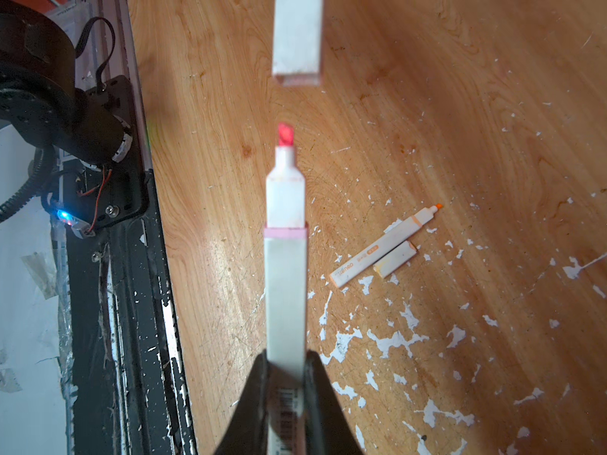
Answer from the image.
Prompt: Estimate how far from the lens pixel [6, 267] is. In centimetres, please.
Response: 28.8

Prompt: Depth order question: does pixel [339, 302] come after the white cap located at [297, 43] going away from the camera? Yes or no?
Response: Yes

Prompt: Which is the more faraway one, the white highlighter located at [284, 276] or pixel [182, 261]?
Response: pixel [182, 261]

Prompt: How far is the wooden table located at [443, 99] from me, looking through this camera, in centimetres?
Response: 27.5

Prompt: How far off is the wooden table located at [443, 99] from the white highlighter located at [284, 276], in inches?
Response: 11.3

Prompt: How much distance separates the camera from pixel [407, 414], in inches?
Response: 8.4

